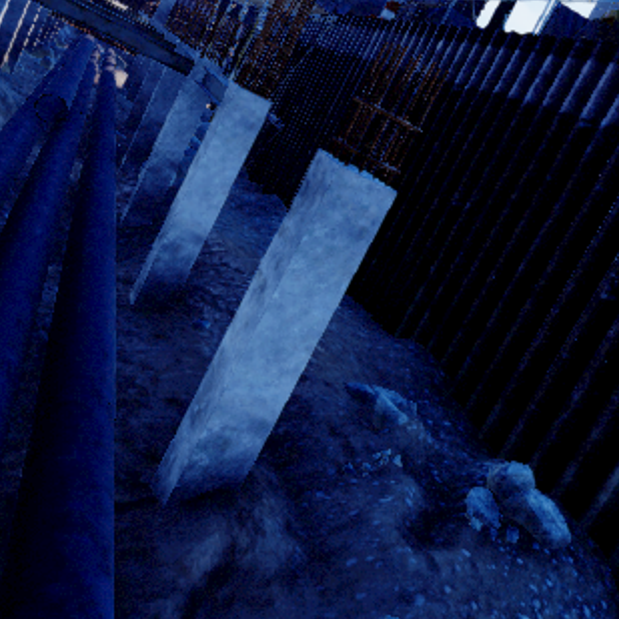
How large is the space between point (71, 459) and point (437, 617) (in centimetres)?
312

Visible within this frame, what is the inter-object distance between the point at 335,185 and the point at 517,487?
398cm

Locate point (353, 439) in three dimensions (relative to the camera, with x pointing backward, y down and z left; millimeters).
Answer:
(-7741, 1452, -539)

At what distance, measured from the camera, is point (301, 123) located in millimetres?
20052

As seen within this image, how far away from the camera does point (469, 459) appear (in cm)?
832

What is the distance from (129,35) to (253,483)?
35.4ft

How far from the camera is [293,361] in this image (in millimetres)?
5940

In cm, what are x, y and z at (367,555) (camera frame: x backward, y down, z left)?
(-602, 212, -54)

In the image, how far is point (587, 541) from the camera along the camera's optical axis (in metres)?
7.18

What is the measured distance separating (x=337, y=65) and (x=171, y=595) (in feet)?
55.1

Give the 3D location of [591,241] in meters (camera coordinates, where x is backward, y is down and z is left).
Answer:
(-8.42, -0.95, -3.83)

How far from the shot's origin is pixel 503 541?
6.58m

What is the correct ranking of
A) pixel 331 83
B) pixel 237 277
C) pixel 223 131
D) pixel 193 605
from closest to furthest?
1. pixel 193 605
2. pixel 223 131
3. pixel 237 277
4. pixel 331 83

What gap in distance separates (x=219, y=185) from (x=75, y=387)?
496cm

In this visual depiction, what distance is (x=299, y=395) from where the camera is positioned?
8344 millimetres

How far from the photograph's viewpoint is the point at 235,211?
18.0 m

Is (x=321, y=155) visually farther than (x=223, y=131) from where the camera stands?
No

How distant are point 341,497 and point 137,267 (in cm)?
751

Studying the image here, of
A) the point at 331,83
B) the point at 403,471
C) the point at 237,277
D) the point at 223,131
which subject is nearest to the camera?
the point at 403,471

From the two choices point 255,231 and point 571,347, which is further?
point 255,231

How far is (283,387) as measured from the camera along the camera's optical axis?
6036 millimetres

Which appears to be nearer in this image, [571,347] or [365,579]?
[365,579]

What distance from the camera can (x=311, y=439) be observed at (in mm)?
7739
